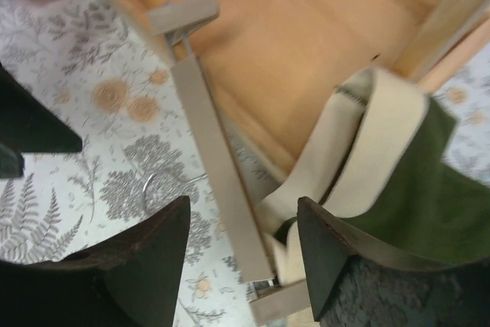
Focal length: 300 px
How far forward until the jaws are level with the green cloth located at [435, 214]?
44 millimetres
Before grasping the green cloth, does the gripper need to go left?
no
